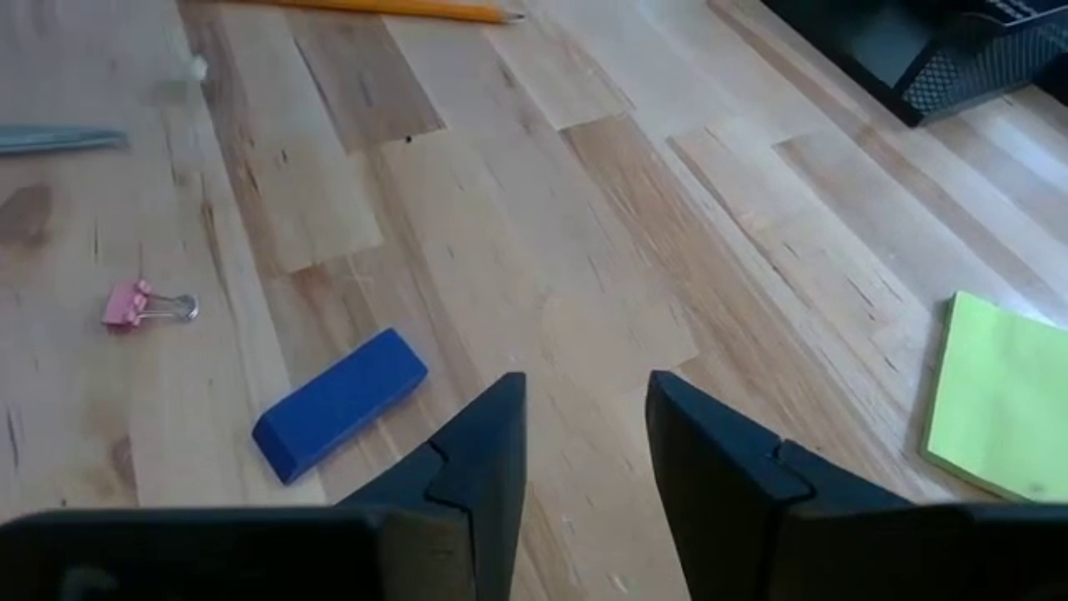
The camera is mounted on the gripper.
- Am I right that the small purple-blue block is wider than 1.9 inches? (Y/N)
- N
